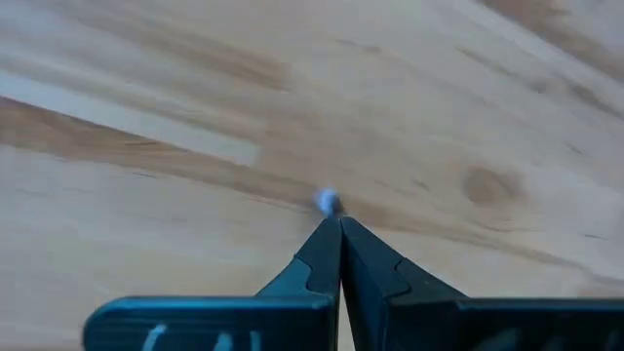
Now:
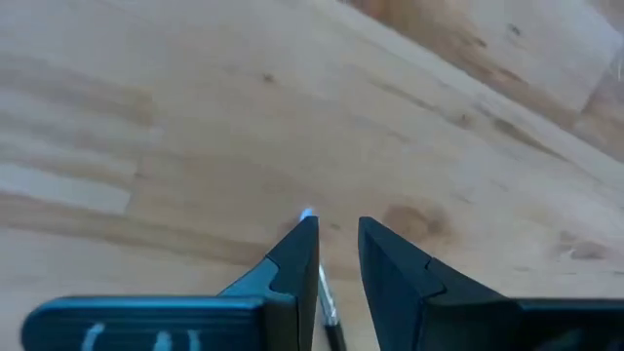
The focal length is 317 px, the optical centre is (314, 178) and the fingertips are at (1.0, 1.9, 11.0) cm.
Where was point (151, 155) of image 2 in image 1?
[279, 116]
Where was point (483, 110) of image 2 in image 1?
[562, 77]
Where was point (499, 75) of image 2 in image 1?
[580, 42]
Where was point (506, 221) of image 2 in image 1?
[576, 185]
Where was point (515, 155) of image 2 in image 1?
[589, 120]
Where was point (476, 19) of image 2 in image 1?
out of view
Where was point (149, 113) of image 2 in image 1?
[281, 80]
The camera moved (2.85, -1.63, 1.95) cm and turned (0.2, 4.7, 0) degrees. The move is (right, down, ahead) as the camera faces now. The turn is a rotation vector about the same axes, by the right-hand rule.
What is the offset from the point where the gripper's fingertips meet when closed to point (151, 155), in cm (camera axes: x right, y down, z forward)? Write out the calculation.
Same point in image 1: (279, 116)
Lens distortion: small
Without the rotation = (279, 116) rotated by (-0.2, -4.7, 0) degrees = (252, 116)
Shift in x = 252 - 151 = 101 px
Pixels from centre = 252 - 314 = -62 px
Depth = (focal length · move right - pixels from centre · move ahead) / shift = (317 · 2.85 - (-62) · 1.95) / 101 = (903.45 - (-120.9)) / 101 = 1024.35 / 101 = 10.1 cm
Right of the camera = (x - centre x) · depth / focal length = (151 - 314) · 10.1 / 317 = -5.2 cm
Down from the camera = (y - centre y) · depth / focal length = (155 - 178) · 10.1 / 317 = -0.7 cm
From the fingertips = (right, down, depth) - fingertips = (-5.2, -0.7, 10.1) - (1.0, 1.9, 11.0) = (-6.2, -2.6, -0.9) cm
Would closing now pinch that exact spot? no
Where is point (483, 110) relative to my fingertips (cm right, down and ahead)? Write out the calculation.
Same point in image 1: (562, 77)
Lens distortion: small
Without the rotation = (562, 77) rotated by (-0.2, -4.7, 0) degrees = (522, 84)
Shift in x = 522 - 483 = 39 px
Pixels from centre = 522 - 314 = 208 px
Depth = (focal length · move right - pixels from centre · move ahead) / shift = (317 · 2.85 - 208 · 1.95) / 39 = (903.45 - 405.6) / 39 = 497.85 / 39 = 12.8 cm
Right of the camera = (x - centre x) · depth / focal length = (483 - 314) · 12.8 / 317 = 6.8 cm
Down from the camera = (y - centre y) · depth / focal length = (110 - 178) · 12.8 / 317 = -2.7 cm
From the fingertips = (right, down, depth) - fingertips = (6.8, -2.7, 12.8) - (1.0, 1.9, 11.0) = (5.8, -4.6, 1.8) cm
Would closing now pinch that exact spot? no
